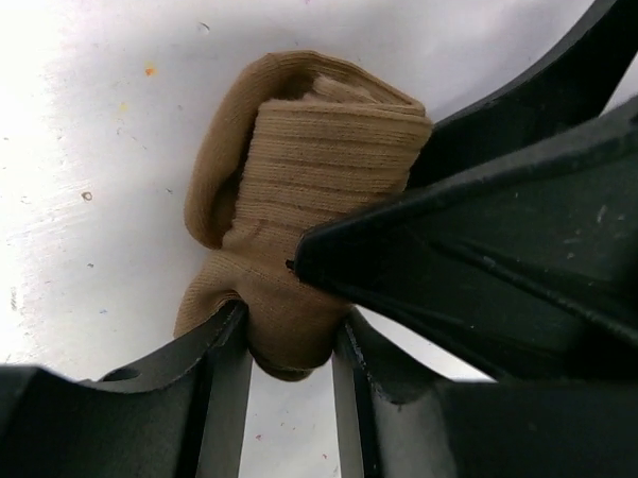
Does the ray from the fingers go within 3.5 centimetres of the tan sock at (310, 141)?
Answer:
no
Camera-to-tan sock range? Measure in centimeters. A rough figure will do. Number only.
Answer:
11
